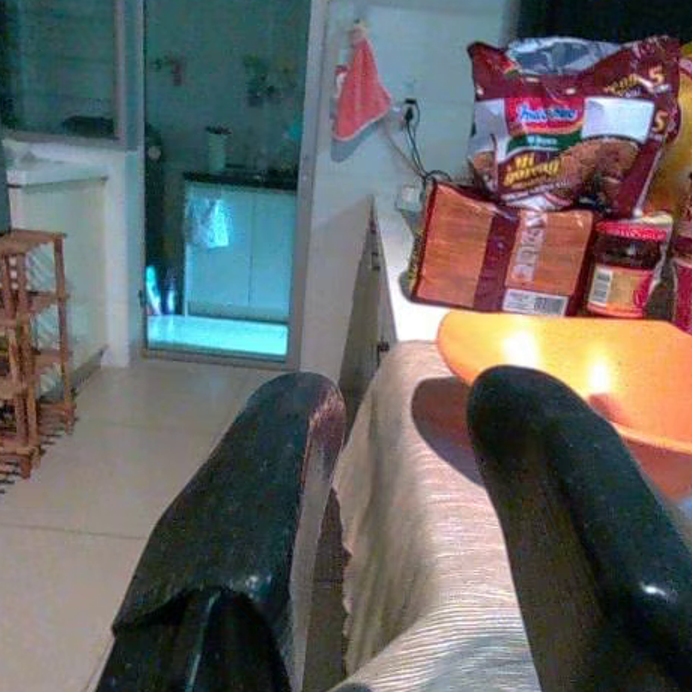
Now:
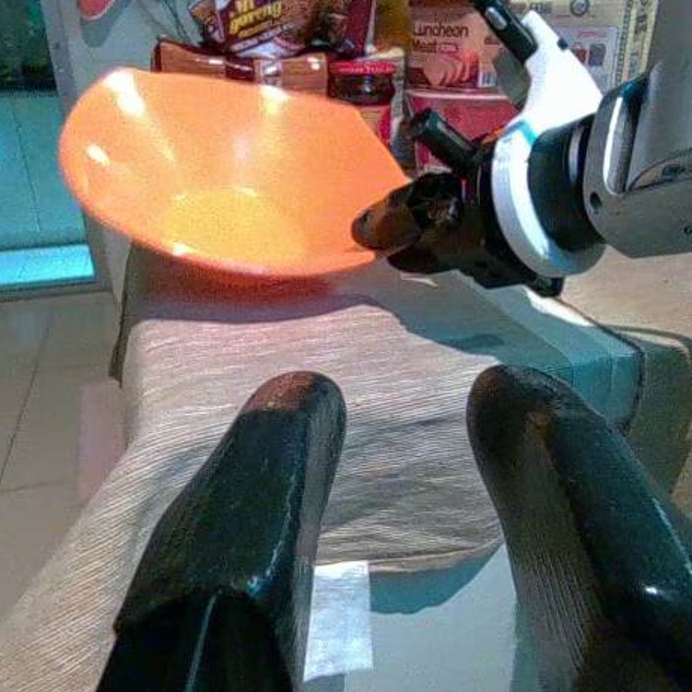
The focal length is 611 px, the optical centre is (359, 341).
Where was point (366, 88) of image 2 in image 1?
[631, 251]
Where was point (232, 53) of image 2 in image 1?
[501, 201]
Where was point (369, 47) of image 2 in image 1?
[637, 211]
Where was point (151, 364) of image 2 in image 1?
[436, 520]
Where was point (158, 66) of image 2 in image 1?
[431, 206]
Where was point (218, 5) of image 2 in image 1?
[498, 158]
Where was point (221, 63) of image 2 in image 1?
[490, 210]
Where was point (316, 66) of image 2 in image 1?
[581, 223]
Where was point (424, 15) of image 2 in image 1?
out of view
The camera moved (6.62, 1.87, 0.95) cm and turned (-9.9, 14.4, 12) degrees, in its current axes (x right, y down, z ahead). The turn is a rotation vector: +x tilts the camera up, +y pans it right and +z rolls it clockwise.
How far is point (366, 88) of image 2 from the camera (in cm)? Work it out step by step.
Same point in image 1: (631, 251)
Lens distortion: small
Without the rotation = (631, 251) rotated by (9.9, -14.4, -12) degrees = (437, 112)
Shift in x = 437 - 366 = 71 px
Pixels from centre = 437 - 359 = 78 px
Depth = (focal length * move right - pixels from centre * move ahead) / shift = (611 * 6.62 - 78 * 0.95) / 71 = (4044.82 - 74.1) / 71 = 3970.72 / 71 = 55.9 cm
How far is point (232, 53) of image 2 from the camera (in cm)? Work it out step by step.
Same point in image 1: (501, 201)
Lens distortion: small
Without the rotation = (501, 201) rotated by (9.9, -14.4, -12) degrees = (305, 77)
Shift in x = 305 - 232 = 73 px
Pixels from centre = 305 - 359 = -54 px
Depth = (focal length * move right - pixels from centre * move ahead) / shift = (611 * 6.62 - (-54) * 0.95) / 73 = (4044.82 - (-51.3)) / 73 = 4096.12 / 73 = 56.1 cm
